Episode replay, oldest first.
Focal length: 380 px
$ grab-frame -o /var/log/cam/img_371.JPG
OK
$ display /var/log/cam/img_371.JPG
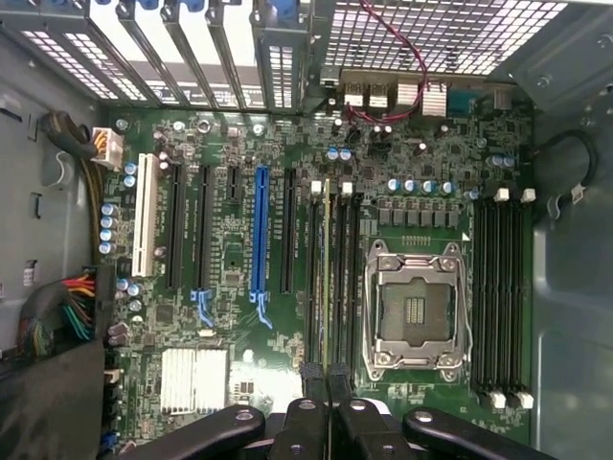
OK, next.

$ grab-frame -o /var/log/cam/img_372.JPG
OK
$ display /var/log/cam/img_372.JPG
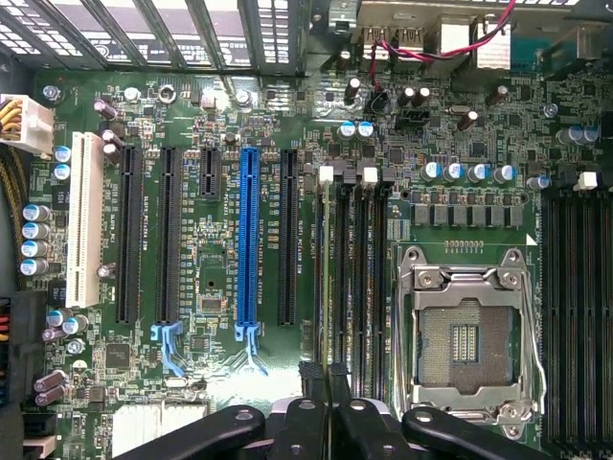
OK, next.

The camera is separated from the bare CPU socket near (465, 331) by 0.202 metres.
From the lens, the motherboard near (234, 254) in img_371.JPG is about 0.279 metres away.
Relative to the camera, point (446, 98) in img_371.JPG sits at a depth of 0.278 metres.
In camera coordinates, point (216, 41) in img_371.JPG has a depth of 0.190 metres.
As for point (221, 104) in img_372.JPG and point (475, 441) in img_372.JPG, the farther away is point (221, 104) in img_372.JPG.
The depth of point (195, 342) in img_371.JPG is 0.274 metres.
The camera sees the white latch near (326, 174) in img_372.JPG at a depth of 0.185 metres.
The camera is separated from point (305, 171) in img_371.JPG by 0.284 metres.
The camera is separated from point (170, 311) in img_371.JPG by 0.274 metres.
